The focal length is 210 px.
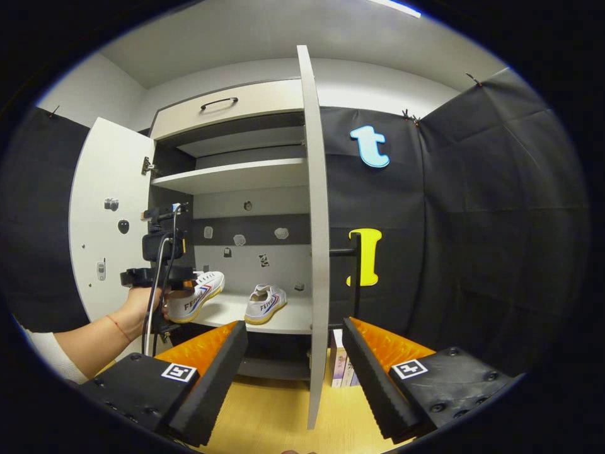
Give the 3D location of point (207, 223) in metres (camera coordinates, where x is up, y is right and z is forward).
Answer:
(0.018, -0.380, 0.748)

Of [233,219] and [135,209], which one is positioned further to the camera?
[233,219]

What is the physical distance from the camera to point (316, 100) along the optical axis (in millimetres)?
179

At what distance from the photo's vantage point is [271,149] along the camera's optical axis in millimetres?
728

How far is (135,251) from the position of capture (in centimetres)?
40.5

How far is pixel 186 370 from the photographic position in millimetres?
56

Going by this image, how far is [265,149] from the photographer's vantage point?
2.389 feet

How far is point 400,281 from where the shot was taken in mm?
956

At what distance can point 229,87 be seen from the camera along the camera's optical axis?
45.0 centimetres

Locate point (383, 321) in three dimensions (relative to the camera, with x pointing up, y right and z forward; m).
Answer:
(-0.598, 0.464, 0.956)

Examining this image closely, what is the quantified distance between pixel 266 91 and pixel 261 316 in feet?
2.27

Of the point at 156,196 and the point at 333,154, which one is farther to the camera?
the point at 333,154

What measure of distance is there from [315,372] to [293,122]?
620 millimetres

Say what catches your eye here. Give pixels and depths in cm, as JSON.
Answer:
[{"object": "cabinet", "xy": [230, 117], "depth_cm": 44.1}]

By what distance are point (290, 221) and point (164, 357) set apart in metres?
0.67

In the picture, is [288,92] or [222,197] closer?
[288,92]

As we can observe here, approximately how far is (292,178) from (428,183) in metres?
0.82

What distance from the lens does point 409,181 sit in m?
0.97
